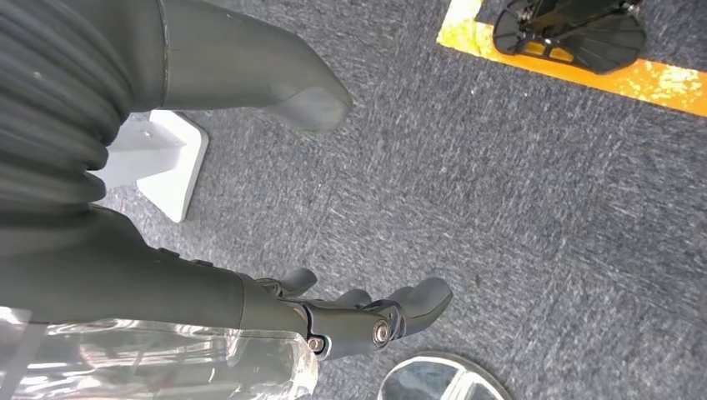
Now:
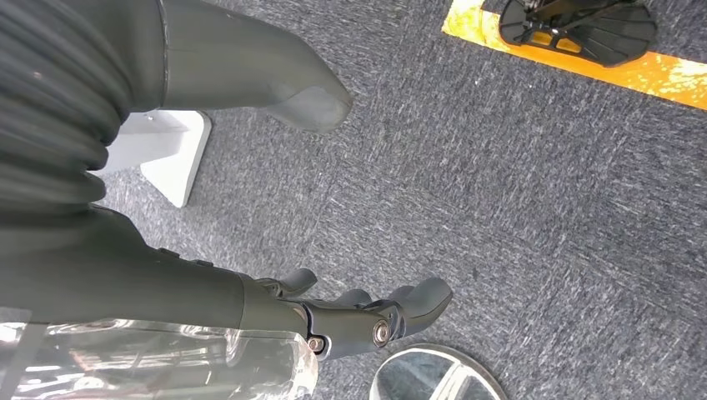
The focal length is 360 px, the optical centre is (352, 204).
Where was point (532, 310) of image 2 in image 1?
[535, 315]
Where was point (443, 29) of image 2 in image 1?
[437, 41]
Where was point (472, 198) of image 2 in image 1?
[472, 206]
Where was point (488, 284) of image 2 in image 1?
[490, 290]
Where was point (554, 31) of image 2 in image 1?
[547, 41]
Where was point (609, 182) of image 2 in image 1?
[606, 186]
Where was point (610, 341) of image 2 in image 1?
[614, 343]
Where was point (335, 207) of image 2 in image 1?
[335, 218]
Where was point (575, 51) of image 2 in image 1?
[568, 60]
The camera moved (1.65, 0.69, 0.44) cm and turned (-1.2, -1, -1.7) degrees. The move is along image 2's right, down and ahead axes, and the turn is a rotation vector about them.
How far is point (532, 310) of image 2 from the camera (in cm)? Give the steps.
Same point in image 1: (535, 315)
Lens distortion: small
With the camera's turn undone = (535, 315) rotated by (1.2, 1, 1.7) degrees = (538, 313)
Disparity in x = 538 − 532 = 6 px, too small to triangulate
Estimated depth ≈ 70.1 cm
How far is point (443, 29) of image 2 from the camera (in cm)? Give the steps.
Same point in image 1: (437, 41)
Lens distortion: small
With the camera's turn undone = (437, 41) rotated by (1.2, 1, 1.7) degrees = (450, 34)
Disparity in x = 450 − 443 = 7 px, too small to triangulate
Estimated depth ≈ 75.5 cm
